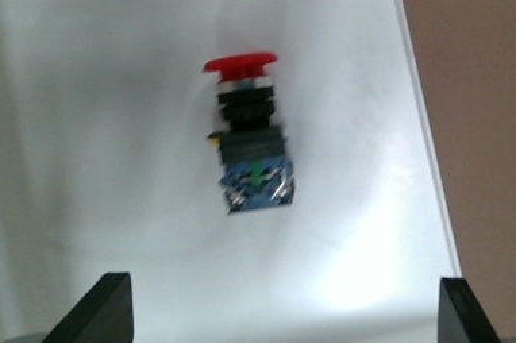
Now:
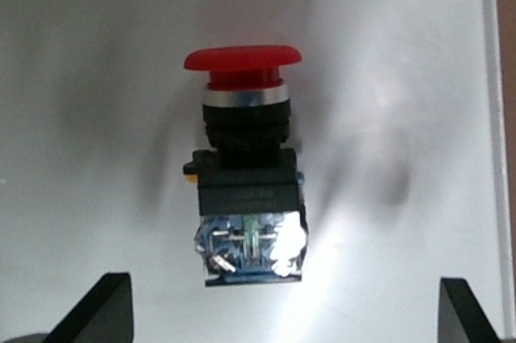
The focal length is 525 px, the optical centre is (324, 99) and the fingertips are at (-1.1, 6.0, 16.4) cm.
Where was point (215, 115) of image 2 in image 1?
[225, 98]
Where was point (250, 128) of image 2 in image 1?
[248, 104]
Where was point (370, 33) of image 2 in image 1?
[325, 46]
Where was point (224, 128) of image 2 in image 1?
[232, 106]
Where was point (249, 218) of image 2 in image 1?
[253, 163]
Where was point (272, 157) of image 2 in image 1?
[264, 122]
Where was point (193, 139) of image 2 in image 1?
[213, 126]
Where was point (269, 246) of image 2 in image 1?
[268, 183]
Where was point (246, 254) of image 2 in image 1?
[253, 190]
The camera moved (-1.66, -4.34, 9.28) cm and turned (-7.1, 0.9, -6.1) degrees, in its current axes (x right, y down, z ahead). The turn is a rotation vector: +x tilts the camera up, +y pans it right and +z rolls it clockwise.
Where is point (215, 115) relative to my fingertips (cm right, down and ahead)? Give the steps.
Match in image 1: (225, 98)
Lens distortion: small
With the camera's turn undone = (225, 98) rotated by (7.1, -0.9, 6.1) degrees = (220, 21)
Parallax in y = 21 - 115 = -94 px
Pixels from centre = 21 - 99 = -78 px
Depth = (focal length × move down - pixels from centre × move ahead) / parallax = (525 × (-4.34) - (-78) × 9.28) / (-94) = (-2278.5 - (-723.84)) / (-94) = -1554.66 / (-94) = 16.5 cm
Right of the camera = (x - centre x) × depth / focal length = (215 - 324) × 16.5 / 525 = -3.4 cm
Down from the camera = (y - centre y) × depth / focal length = (115 - 99) × 16.5 / 525 = 0.5 cm
From the fingertips = (right, down, depth) - fingertips = (-3.4, 0.5, 16.5) - (-1.1, 6.0, 16.4) = (-2.3, -5.5, 0.1) cm
Would closing now pinch that exact spot? no
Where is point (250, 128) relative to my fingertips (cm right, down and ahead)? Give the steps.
Match in image 1: (248, 104)
Lens distortion: small
With the camera's turn undone = (248, 104) rotated by (7.1, -0.9, 6.1) degrees = (242, 30)
Parallax in y = 30 - 128 = -98 px
Pixels from centre = 30 - 99 = -69 px
Depth = (focal length × move down - pixels from centre × move ahead) / parallax = (525 × (-4.34) - (-69) × 9.28) / (-98) = (-2278.5 - (-640.32)) / (-98) = -1638.18 / (-98) = 16.7 cm
Right of the camera = (x - centre x) × depth / focal length = (250 - 324) × 16.7 / 525 = -2.4 cm
Down from the camera = (y - centre y) × depth / focal length = (128 - 99) × 16.7 / 525 = 0.9 cm
From the fingertips = (right, down, depth) - fingertips = (-2.4, 0.9, 16.7) - (-1.1, 6.0, 16.4) = (-1.3, -5.1, 0.3) cm
Would closing now pinch that exact spot? no
